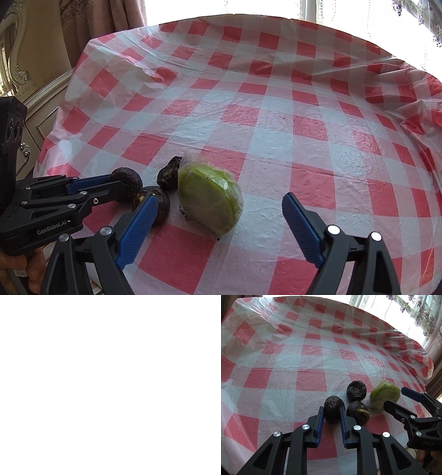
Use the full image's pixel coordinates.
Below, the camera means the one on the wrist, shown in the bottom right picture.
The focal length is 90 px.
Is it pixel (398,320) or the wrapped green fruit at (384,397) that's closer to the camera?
wrapped green fruit at (384,397)

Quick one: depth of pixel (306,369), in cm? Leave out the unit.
19.4

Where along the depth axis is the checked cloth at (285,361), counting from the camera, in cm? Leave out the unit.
19.4

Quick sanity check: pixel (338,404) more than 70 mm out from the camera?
Yes.

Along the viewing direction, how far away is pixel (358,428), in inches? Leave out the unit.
2.9

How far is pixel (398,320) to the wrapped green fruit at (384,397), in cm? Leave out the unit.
81.4

